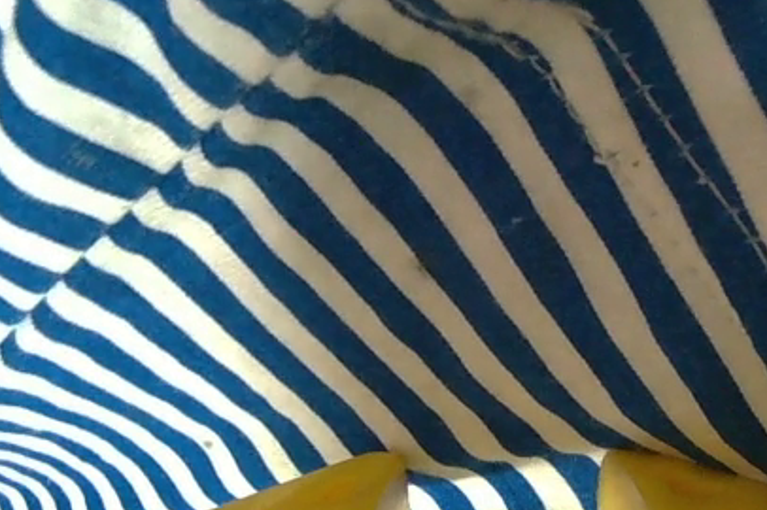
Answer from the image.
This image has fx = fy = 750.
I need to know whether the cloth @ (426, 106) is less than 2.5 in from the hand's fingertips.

yes

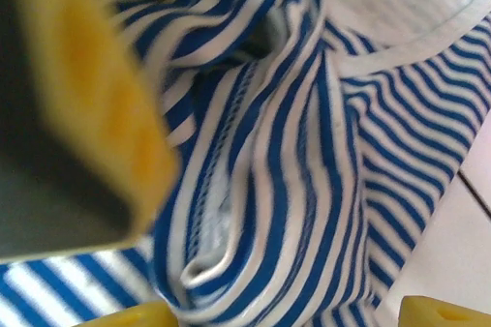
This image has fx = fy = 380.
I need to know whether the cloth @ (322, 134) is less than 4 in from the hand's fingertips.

yes

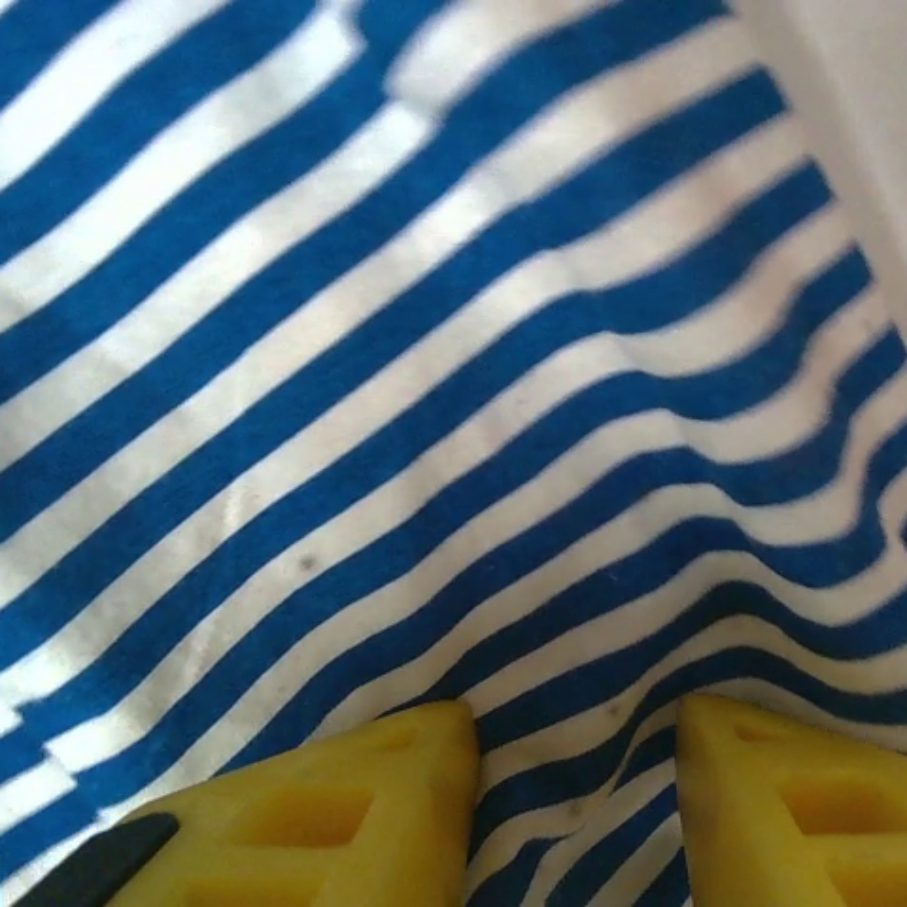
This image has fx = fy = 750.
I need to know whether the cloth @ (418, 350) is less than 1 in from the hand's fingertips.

no

